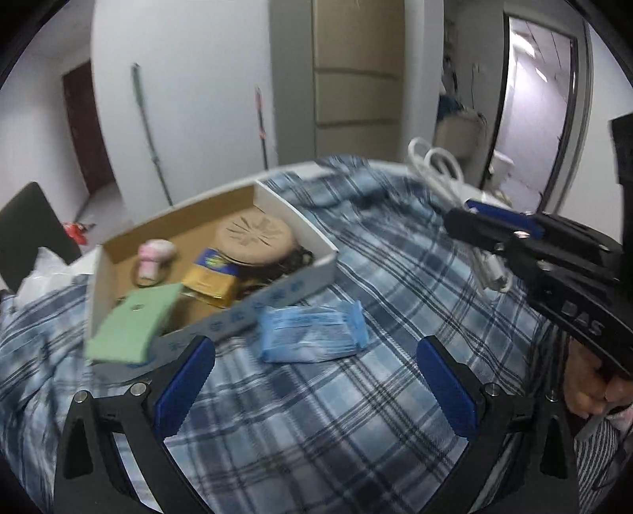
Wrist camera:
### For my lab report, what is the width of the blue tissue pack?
1.7in

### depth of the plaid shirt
5.4in

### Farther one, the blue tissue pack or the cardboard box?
the cardboard box

